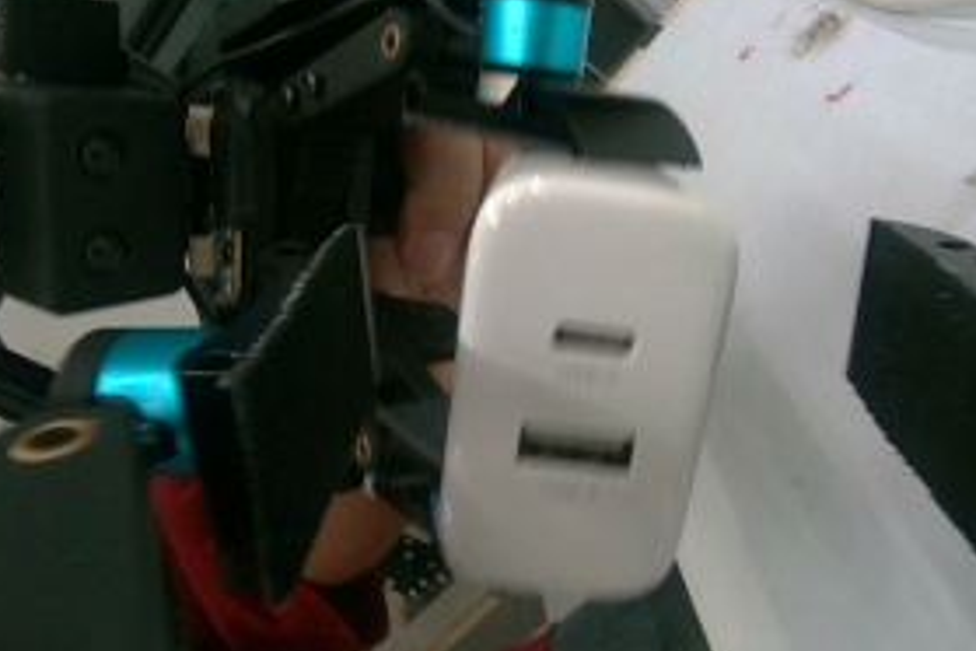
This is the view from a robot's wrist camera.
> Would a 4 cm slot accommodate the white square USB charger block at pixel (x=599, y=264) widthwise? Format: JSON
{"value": true}
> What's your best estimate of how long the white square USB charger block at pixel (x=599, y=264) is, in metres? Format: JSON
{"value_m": 0.052}
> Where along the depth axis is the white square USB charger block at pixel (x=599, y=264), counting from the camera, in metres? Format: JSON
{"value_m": 0.084}
